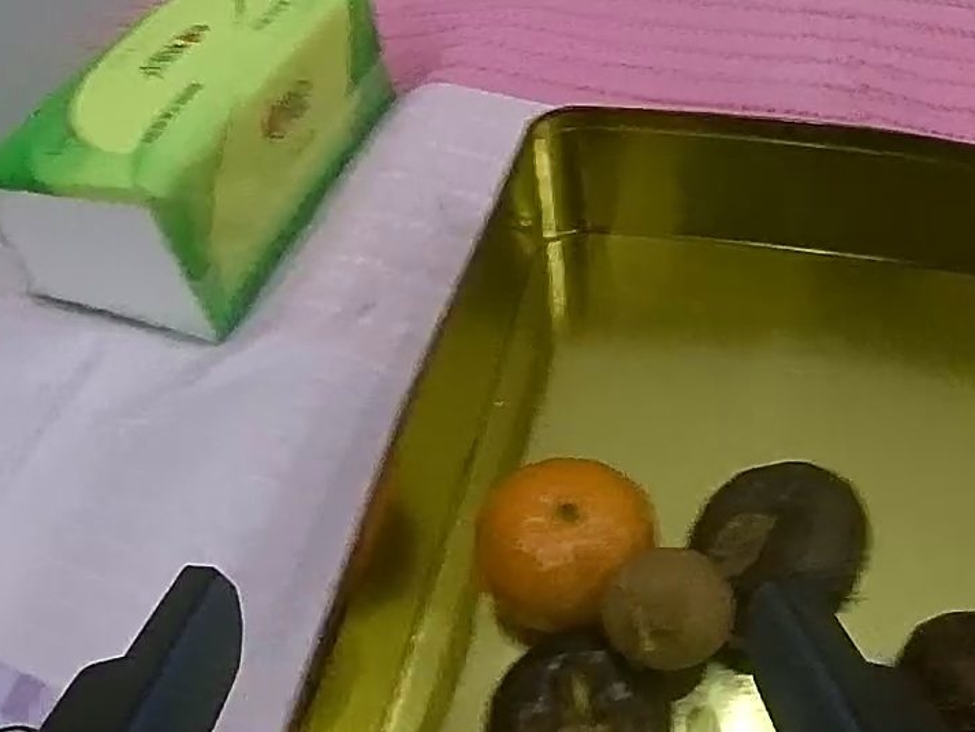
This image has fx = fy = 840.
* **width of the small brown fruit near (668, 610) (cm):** 2.5
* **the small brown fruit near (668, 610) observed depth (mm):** 149
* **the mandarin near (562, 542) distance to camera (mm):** 169
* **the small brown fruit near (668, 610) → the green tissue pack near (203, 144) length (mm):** 183
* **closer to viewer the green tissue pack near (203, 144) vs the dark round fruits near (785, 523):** dark round fruits
